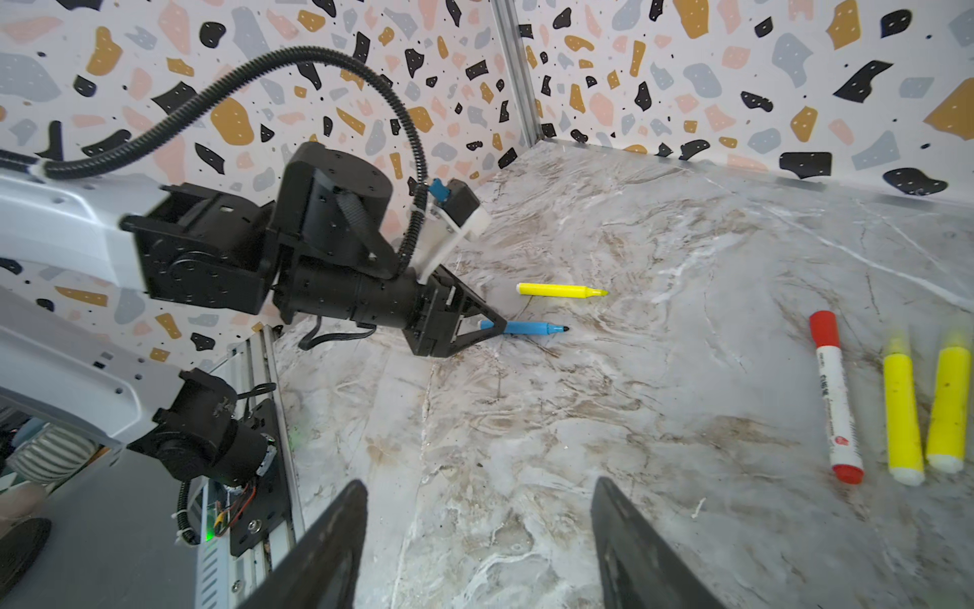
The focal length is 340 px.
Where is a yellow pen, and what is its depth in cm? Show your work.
Position in the image: (529, 288)
Edges: (517, 288), (608, 293)
Size in pixels = √((608 − 517)² + (293 − 288)²) = 91 px
Actual size ≈ 12.0 cm
Distance = focal length × actual size / size in pixels = 340 × 12.0 / 91 = 44.8 cm
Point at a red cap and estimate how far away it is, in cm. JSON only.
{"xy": [823, 322], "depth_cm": 30.9}
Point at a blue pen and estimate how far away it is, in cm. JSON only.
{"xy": [539, 331], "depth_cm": 42.4}
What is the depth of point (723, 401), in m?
0.310
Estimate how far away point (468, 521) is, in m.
0.321
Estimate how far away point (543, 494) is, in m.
0.313
